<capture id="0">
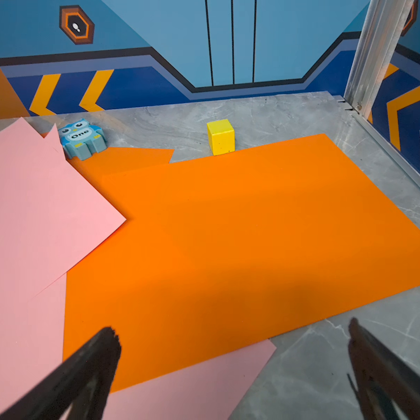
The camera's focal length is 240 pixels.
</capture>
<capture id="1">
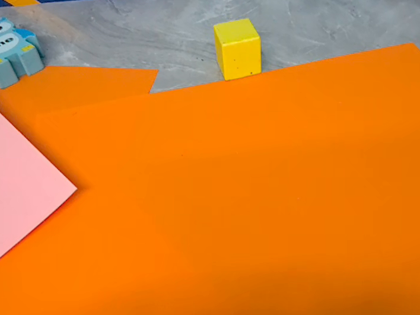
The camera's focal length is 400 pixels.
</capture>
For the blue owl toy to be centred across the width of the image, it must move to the right.
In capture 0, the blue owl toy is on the left.
